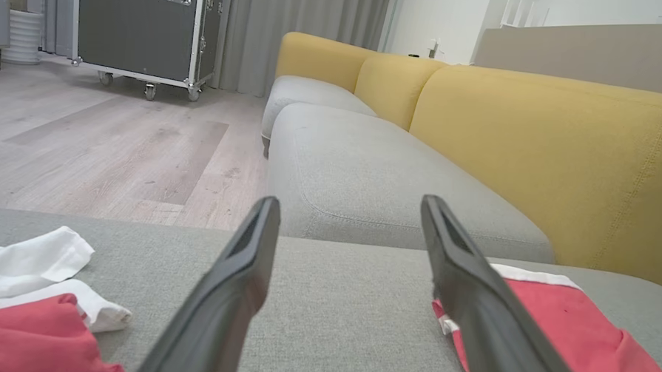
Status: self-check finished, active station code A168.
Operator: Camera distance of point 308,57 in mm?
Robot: about 2691 millimetres
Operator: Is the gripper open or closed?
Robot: It is open.
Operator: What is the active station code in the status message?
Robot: The active station code is A168.
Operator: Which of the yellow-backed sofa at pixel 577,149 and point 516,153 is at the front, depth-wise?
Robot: the yellow-backed sofa at pixel 577,149
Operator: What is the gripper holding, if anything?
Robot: The gripper isn't holding anything between its fingers.
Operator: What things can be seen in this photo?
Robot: There is a grey and yellow sofa, red and white cloths, a dark wheeled case, a grey curtain and a wood-look floor.
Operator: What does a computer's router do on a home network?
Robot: A router passes data between the devices on the home network and the internet.
